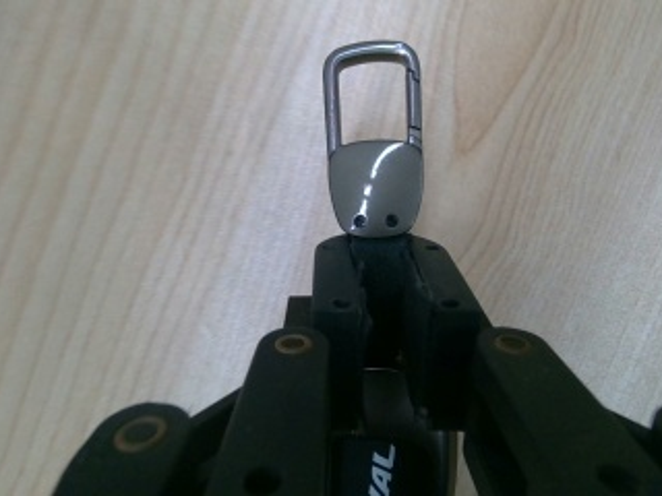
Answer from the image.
Q1. Find the distance between the point at (487, 145) and the camera.
A1. Approximately 5.1 inches.

Q2. What's the camera depth reading for the point at (83, 437)?
A2. Approximately 5.6 inches.

Q3. Please report the distance between the lens and the point at (567, 81).
A3. Approximately 5.0 inches.

Q4. distance the point at (567, 81) and the point at (377, 437)
A4. Approximately 4.4 inches.

Q5. Quick one: depth of the point at (360, 73)?
A5. Approximately 5.2 inches.

Q6. Guess how far the point at (634, 335) is from the lens.
A6. Approximately 5.0 inches.

Q7. dist the point at (487, 145) to the point at (83, 437)?
A7. Approximately 6.1 inches.

